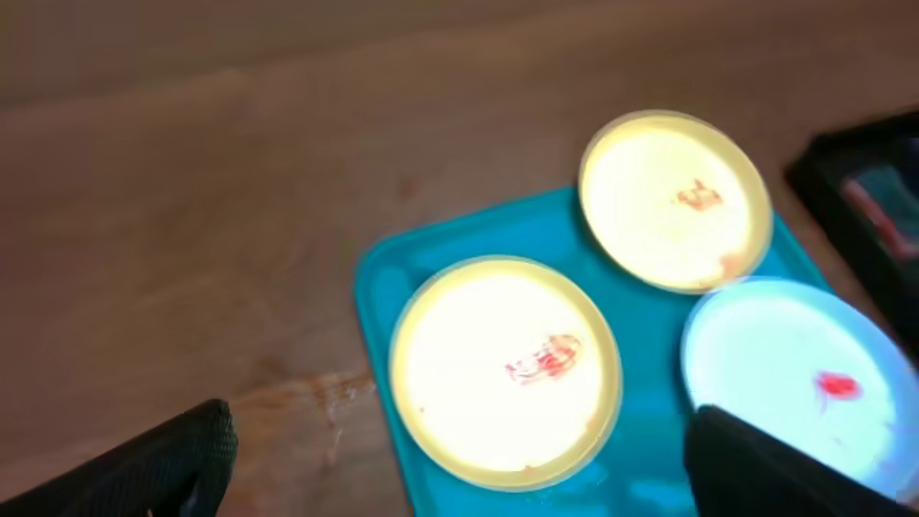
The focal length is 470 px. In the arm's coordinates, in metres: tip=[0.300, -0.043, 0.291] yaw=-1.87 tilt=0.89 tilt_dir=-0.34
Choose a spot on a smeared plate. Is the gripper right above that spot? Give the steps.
Smeared plate: at (501, 365)
Where the gripper would land: (439, 463)
Error right in the picture ≈ 0.050 m
Error up in the picture ≈ 0.077 m
Picture right, in the arm's axes = (cos(yaw), sin(yaw)) = (cos(-1.87), sin(-1.87)) = (-0.295, -0.956)
Picture up, in the arm's axes = (-sin(yaw), cos(yaw)) = (0.956, -0.295)
Move = error right * picture right + error up * picture up = 0.050 * (-0.295, -0.956) + 0.077 * (0.956, -0.295) = (0.059, -0.071) m
Target = tip + move = (0.300, -0.043) + (0.059, -0.071) = (0.359, -0.114) m
Length of the move = sqrt(0.059^2 + (-0.071)^2) = 0.092 m
Lined up (within 0.02 m)? 0.092 >= 0.02, so no
